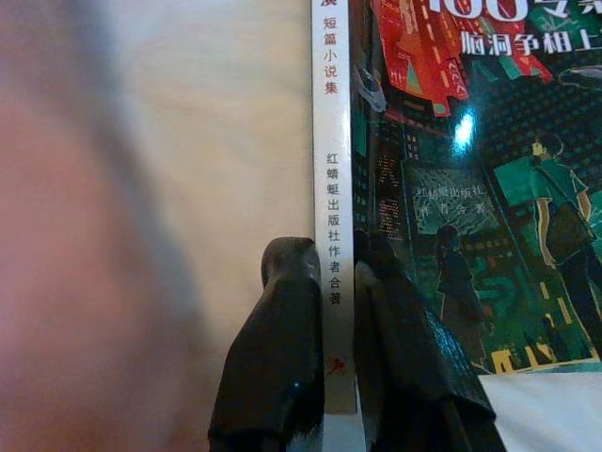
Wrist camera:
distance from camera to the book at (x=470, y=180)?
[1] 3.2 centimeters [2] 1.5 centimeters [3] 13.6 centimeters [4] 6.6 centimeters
3
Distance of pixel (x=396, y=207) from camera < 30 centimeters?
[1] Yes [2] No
1
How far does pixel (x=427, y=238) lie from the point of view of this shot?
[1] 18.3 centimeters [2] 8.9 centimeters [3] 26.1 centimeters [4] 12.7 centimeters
4
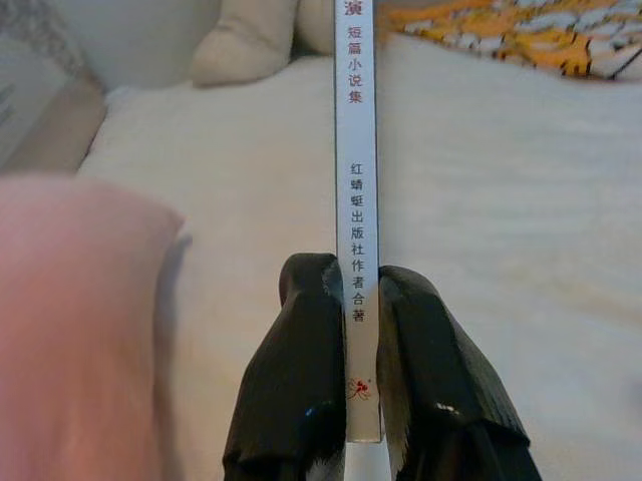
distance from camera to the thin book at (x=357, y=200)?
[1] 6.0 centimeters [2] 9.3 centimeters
2
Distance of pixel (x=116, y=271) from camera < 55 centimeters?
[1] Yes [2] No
1
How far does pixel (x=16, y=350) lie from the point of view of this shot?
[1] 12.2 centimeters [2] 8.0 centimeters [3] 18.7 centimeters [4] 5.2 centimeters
3
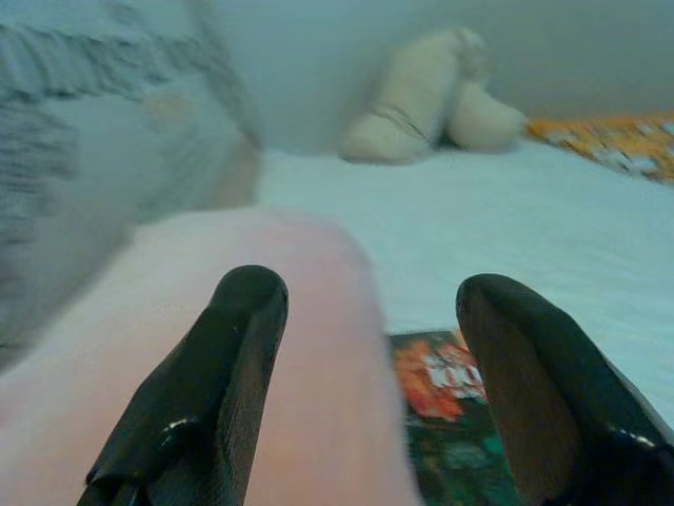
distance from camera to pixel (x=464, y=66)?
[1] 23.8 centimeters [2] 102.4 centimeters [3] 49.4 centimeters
2
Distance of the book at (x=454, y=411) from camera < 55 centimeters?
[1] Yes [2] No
1
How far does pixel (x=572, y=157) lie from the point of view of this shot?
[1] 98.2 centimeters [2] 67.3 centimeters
1
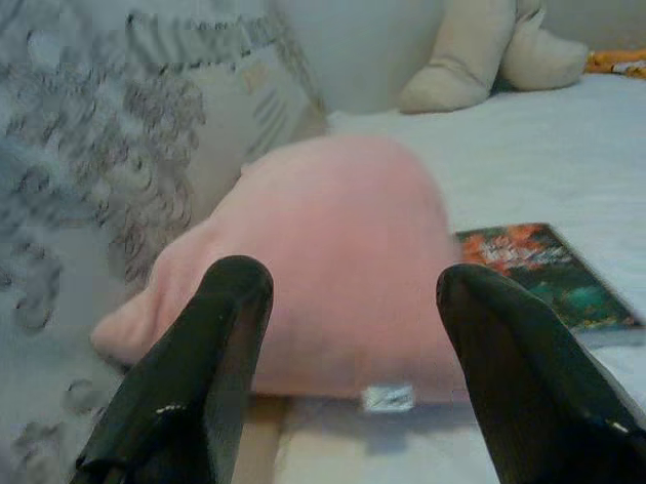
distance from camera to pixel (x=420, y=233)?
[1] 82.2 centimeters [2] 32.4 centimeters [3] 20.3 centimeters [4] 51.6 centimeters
2
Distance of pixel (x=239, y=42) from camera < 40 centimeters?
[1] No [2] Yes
1
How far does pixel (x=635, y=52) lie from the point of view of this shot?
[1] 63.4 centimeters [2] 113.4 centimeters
2
